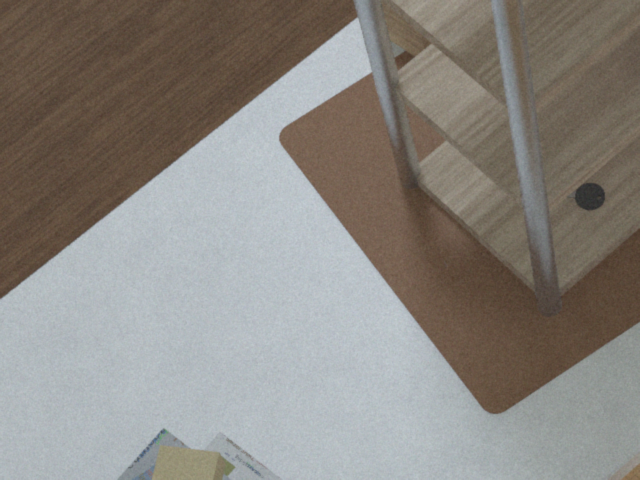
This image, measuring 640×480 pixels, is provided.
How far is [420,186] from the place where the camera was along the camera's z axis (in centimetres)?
181.6

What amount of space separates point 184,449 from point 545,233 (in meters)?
0.335

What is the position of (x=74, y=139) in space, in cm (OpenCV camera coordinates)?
(-26.4, -10.8, 216.7)

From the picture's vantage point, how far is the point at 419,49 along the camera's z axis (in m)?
1.867

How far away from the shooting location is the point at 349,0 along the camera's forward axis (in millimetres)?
2343

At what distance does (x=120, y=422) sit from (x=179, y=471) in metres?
0.181

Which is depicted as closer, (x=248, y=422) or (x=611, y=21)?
(x=611, y=21)

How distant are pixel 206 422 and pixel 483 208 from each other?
12.12 inches

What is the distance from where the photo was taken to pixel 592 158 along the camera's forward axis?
63.58 inches

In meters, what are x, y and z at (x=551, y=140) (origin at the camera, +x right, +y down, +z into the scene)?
(0.187, -0.080, 1.629)

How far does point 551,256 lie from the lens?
1648mm

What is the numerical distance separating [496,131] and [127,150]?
0.702 meters

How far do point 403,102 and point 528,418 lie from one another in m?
0.286

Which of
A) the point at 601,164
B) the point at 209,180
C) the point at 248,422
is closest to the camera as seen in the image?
the point at 601,164

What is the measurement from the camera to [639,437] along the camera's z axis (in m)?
1.673

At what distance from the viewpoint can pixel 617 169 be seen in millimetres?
1779

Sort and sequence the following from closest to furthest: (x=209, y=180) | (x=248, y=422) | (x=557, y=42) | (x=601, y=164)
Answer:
(x=557, y=42)
(x=601, y=164)
(x=248, y=422)
(x=209, y=180)

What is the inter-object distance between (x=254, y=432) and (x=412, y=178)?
27.0cm

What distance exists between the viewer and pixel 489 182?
179.4cm

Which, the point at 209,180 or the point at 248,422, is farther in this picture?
the point at 209,180

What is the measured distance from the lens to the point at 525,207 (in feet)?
5.173

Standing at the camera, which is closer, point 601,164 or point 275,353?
point 601,164

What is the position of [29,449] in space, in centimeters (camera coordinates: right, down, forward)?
(-25.3, 18.3, 175.9)
